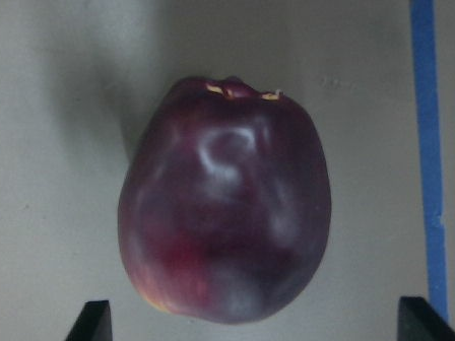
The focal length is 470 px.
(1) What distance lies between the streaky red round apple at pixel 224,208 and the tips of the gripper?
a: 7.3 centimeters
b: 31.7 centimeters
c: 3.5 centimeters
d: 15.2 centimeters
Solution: c
